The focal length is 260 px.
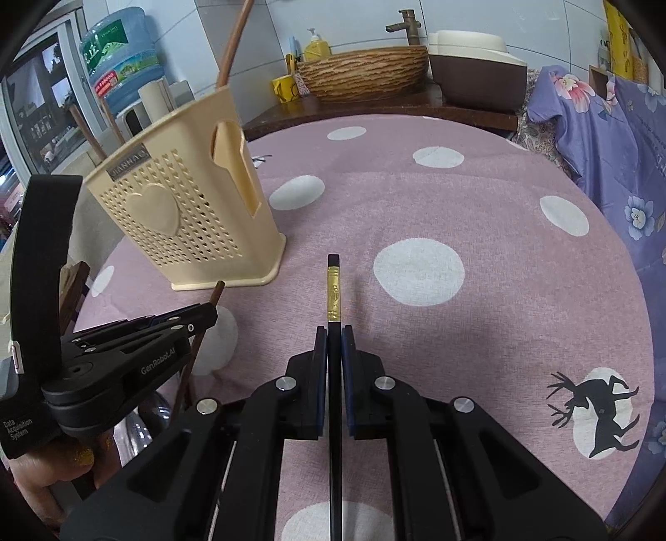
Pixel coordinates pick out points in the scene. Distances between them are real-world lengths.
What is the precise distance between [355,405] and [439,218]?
0.195 metres

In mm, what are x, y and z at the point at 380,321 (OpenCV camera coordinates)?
(31, 35, 167)

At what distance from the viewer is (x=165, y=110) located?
1.615 ft

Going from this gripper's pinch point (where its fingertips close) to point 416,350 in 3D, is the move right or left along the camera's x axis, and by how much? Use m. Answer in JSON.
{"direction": "right", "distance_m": 0.050}

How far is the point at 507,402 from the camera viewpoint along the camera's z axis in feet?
0.357

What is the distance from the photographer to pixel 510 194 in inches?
8.61

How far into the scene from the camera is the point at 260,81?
72.0 centimetres

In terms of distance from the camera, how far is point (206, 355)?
0.178m

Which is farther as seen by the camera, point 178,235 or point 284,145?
point 284,145

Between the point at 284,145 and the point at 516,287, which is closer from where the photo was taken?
the point at 516,287

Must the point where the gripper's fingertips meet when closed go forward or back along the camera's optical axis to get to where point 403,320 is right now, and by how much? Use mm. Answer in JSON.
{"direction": "forward", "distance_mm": 34}

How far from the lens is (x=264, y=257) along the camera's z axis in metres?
0.206

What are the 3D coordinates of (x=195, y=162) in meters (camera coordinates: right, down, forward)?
(-0.082, -0.063, 0.126)

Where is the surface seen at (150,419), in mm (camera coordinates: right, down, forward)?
(-134, 109, 126)

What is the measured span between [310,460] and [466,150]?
383mm

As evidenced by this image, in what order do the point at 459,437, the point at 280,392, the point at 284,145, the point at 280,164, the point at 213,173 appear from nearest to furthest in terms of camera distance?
the point at 459,437, the point at 280,392, the point at 213,173, the point at 280,164, the point at 284,145

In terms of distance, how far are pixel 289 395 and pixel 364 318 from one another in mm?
106

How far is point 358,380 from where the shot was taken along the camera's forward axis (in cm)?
7.8

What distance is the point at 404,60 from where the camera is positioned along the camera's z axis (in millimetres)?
444

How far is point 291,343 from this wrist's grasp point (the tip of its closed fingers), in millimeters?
54

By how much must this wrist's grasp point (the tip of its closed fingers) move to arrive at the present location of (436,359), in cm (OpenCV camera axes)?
(6.2, 1.9, 1.1)

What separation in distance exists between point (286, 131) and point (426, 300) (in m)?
0.492

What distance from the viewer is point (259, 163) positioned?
0.402 m

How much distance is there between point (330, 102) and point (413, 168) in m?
0.473

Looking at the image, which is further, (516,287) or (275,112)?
(275,112)

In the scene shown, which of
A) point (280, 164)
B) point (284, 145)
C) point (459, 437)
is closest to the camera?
point (459, 437)
